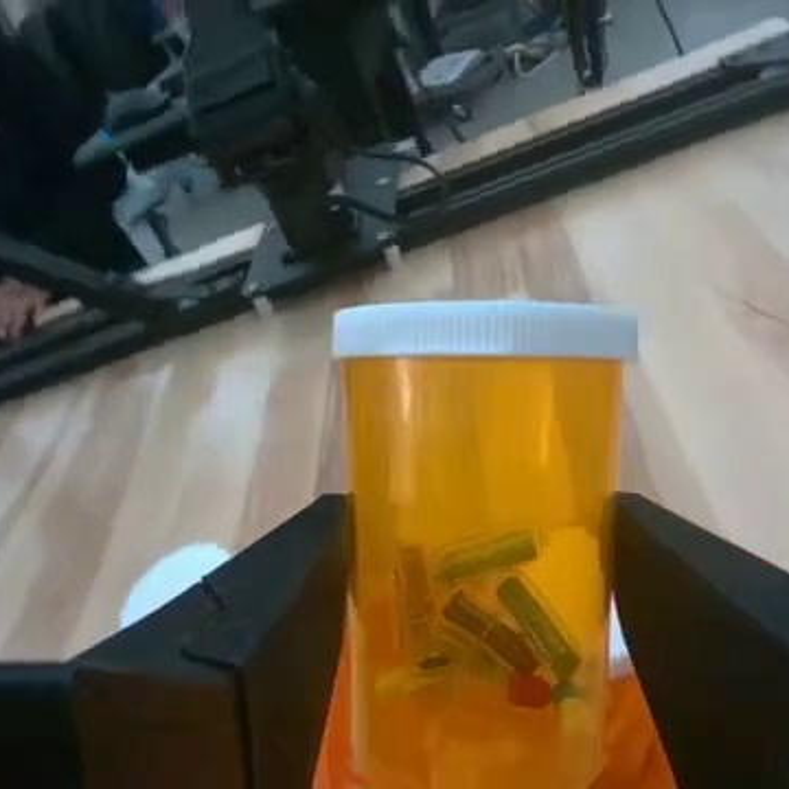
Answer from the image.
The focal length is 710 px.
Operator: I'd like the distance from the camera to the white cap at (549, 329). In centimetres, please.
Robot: about 8.7 cm
